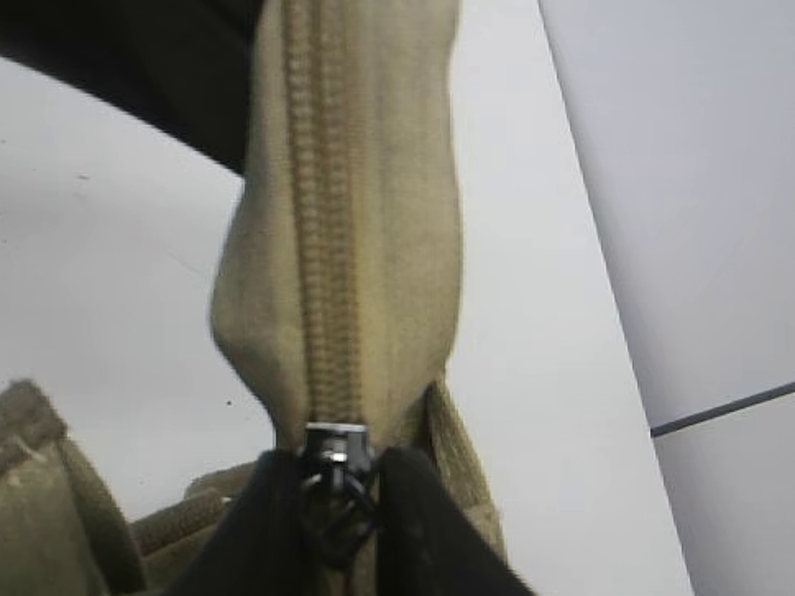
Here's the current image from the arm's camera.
<question>Which way in the onboard image, up or down, gets the tool pointing at the zipper tape at (324, 233)?</question>
<answer>Move the hand up.</answer>
<question>The zipper tape at (324, 233) sideways from the fingers: how far? Report lengths in inches.</question>
<answer>Something like 0.1in left.</answer>
